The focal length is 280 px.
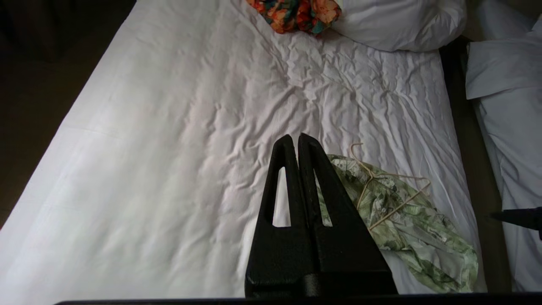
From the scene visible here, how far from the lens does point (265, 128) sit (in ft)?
2.40

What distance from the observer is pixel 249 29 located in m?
0.87

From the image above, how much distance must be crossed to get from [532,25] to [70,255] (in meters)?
2.60

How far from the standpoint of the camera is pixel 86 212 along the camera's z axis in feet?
1.66

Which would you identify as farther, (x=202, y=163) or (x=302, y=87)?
(x=302, y=87)

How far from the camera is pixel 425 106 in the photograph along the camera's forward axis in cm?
101.0

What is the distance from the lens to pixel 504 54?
4.693 ft

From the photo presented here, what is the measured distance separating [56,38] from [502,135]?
210.4 centimetres

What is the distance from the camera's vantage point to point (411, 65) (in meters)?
1.09

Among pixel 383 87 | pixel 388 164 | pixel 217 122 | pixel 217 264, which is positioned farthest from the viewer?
pixel 383 87

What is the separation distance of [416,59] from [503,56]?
27.61 inches

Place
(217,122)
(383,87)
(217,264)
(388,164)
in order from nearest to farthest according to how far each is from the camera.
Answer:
(217,264) → (217,122) → (388,164) → (383,87)

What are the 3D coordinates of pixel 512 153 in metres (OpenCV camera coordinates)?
(1.163, -0.010, 1.296)

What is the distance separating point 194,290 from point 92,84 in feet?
1.66

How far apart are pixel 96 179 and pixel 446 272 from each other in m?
0.83

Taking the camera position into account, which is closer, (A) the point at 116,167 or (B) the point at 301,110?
(A) the point at 116,167

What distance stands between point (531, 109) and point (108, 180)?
5.713 feet

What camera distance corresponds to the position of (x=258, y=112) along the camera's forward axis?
74.5 cm

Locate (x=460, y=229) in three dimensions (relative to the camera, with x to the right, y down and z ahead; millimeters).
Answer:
(567, 221, 807)

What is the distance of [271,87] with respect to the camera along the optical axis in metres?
0.80

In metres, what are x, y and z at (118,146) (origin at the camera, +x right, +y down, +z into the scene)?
(-0.323, -0.020, 0.576)

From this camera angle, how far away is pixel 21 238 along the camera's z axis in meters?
0.46

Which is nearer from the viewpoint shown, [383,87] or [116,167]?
[116,167]
